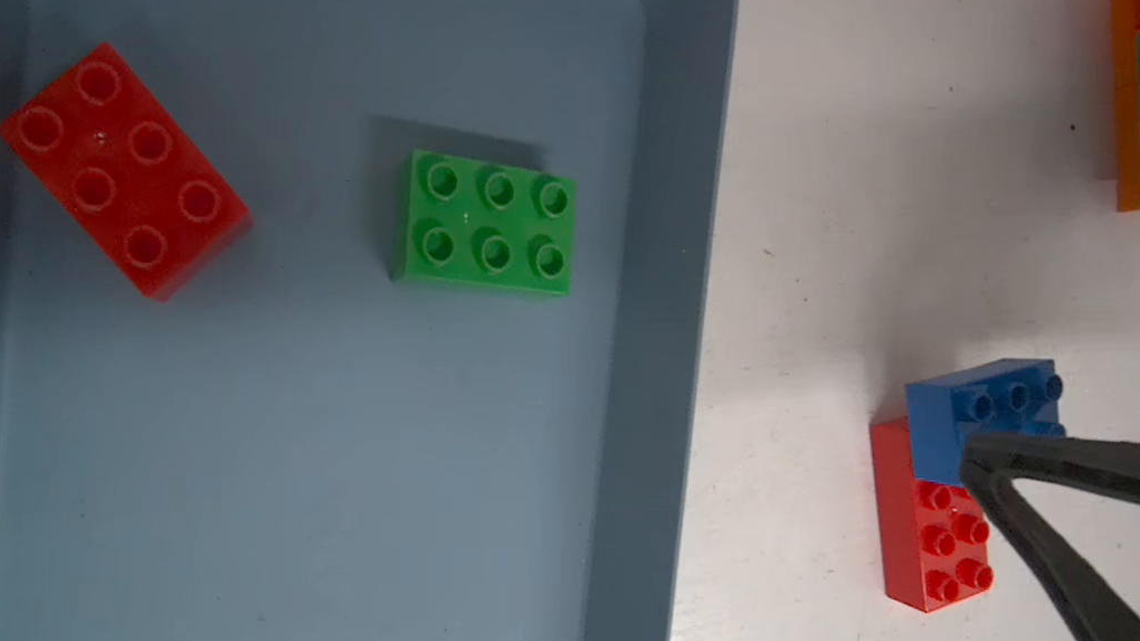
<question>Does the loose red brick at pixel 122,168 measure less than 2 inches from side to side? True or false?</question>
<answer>True</answer>
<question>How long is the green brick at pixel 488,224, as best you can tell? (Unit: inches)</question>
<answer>About 2.0 inches</answer>
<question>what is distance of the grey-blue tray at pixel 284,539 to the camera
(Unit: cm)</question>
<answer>About 21.6 centimeters</answer>
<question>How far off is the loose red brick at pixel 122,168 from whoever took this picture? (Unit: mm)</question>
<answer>About 179 millimeters</answer>
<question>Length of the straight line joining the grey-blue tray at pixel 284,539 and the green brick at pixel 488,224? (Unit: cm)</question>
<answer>About 10.2 centimeters</answer>
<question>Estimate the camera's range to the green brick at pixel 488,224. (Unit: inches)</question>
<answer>About 8.2 inches</answer>
